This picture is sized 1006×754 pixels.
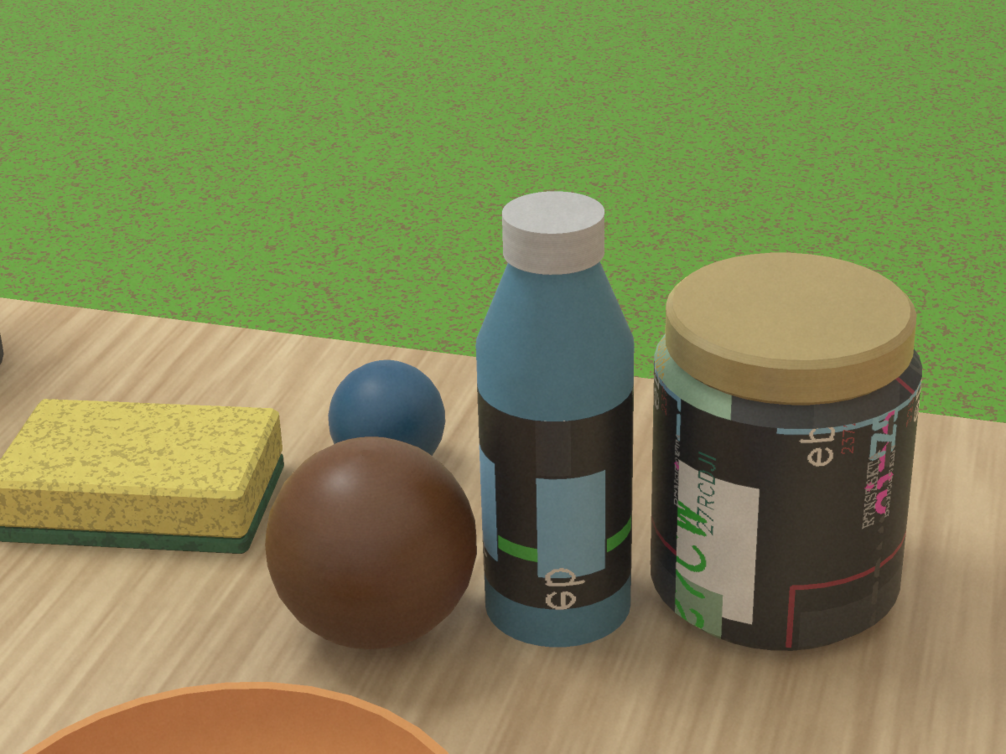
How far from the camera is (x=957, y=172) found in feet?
8.717

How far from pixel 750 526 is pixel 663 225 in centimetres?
199.6

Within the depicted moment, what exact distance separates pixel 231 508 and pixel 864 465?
21.6 centimetres

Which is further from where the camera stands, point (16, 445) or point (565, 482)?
point (16, 445)

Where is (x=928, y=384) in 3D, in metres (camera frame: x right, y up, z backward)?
(0.497, -0.009, -2.116)

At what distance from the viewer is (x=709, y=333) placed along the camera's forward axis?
536 mm

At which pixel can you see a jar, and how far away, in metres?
[783, 449], 0.529 metres

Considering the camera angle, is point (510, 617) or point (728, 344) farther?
point (510, 617)

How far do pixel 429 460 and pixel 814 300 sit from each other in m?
0.128

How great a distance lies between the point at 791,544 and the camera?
0.545 metres

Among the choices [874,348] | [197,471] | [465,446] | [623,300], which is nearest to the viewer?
[874,348]

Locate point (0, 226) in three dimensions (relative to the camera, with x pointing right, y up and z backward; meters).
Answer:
(-0.714, 0.214, -2.572)

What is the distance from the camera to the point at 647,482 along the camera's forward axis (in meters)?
0.660

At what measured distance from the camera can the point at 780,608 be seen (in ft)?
1.828

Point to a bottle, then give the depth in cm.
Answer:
(556, 429), 53.7 cm

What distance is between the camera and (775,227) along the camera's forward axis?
250.5cm

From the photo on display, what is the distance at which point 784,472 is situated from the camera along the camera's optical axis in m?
0.533

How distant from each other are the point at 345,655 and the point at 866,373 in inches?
7.35

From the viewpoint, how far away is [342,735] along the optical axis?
504 millimetres
